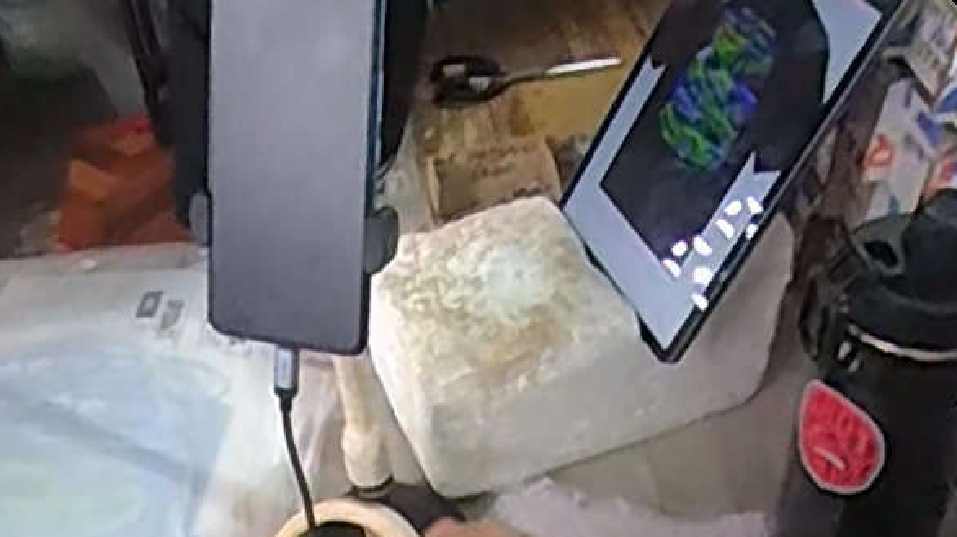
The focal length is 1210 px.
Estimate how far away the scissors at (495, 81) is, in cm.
115.4
